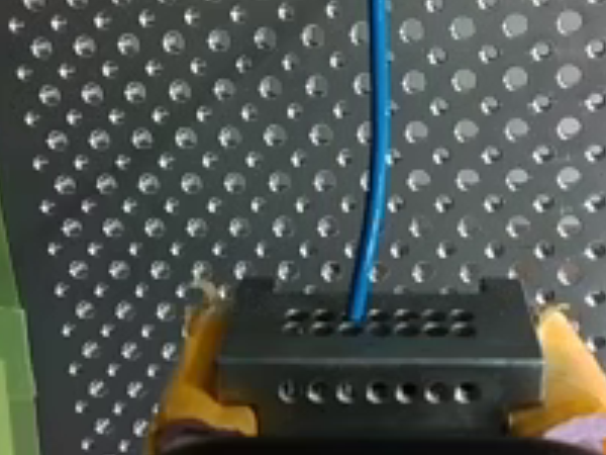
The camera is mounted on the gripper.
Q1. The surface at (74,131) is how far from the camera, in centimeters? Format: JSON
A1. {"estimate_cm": 40.6}

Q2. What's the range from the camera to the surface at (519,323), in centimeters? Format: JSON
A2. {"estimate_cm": 11.9}

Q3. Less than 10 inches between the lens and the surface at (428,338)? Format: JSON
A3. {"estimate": true}

